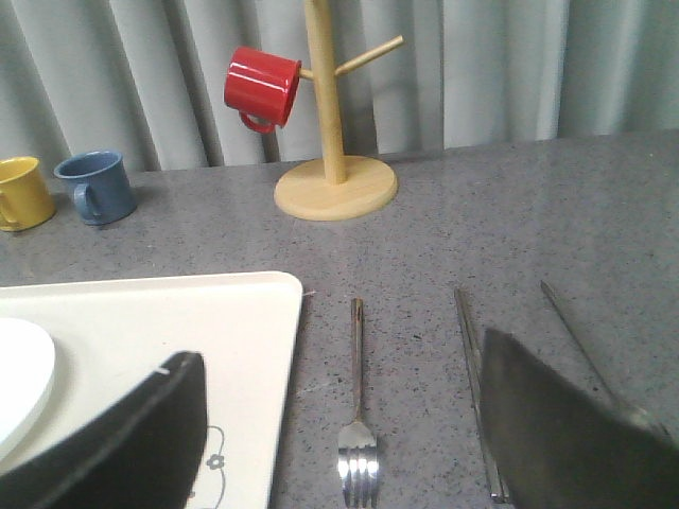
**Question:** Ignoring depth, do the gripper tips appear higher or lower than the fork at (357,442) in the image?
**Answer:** higher

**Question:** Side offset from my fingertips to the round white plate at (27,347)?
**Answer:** 25.6cm to the left

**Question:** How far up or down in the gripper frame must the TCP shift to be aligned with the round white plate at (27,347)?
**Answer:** 15.9cm down

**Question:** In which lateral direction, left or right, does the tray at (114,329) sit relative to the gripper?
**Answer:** left

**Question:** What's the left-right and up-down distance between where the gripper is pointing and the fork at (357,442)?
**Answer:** 0.9cm to the right; 16.7cm down

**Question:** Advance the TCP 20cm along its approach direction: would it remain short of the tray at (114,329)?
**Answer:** yes

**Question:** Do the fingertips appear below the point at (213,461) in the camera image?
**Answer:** no

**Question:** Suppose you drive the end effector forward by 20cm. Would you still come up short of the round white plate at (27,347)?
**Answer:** yes

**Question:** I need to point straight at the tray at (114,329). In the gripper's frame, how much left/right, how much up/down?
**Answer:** 19.6cm to the left; 15.7cm down

